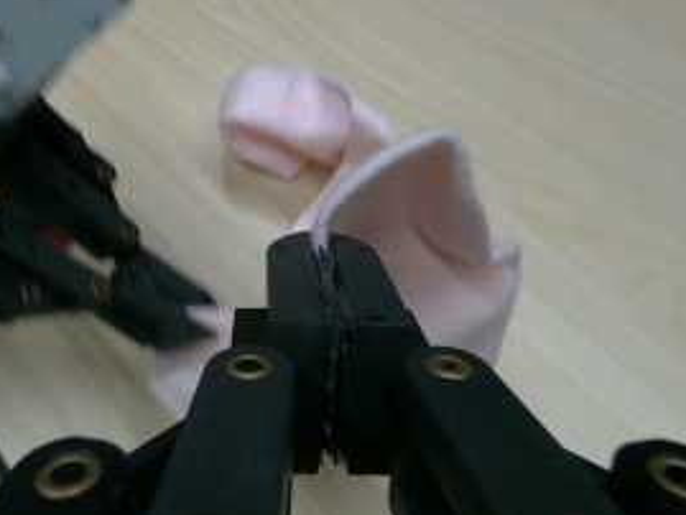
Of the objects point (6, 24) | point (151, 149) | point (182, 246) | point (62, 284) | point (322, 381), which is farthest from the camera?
point (151, 149)

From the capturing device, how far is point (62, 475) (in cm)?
5.5

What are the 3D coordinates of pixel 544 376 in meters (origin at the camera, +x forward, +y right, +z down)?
(0.241, 0.081, 0.048)

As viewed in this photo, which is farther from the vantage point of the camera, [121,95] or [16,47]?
[121,95]

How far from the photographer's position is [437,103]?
1.025 ft

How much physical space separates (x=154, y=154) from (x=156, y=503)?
253 millimetres

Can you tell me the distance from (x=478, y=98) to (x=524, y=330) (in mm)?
137

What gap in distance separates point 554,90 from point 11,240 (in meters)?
0.29

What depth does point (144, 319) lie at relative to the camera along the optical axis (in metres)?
0.18

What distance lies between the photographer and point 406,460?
7.7 cm

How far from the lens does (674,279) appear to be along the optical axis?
272 mm

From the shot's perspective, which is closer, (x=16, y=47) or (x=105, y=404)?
(x=16, y=47)

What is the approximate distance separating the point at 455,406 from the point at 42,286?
13.6cm

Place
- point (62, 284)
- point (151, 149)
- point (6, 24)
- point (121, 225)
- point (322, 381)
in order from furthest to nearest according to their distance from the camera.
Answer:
point (151, 149)
point (121, 225)
point (62, 284)
point (6, 24)
point (322, 381)

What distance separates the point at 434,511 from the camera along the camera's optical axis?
70 mm

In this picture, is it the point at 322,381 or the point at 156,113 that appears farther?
the point at 156,113

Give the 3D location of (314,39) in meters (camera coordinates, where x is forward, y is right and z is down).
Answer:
(0.329, -0.018, -0.131)

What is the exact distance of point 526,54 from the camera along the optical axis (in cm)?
33.9

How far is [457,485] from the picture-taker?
59mm

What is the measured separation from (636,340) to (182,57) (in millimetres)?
272

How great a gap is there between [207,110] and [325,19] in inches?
4.03

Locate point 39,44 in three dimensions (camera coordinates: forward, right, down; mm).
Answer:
(112, -66, -47)

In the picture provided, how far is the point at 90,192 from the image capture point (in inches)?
7.00
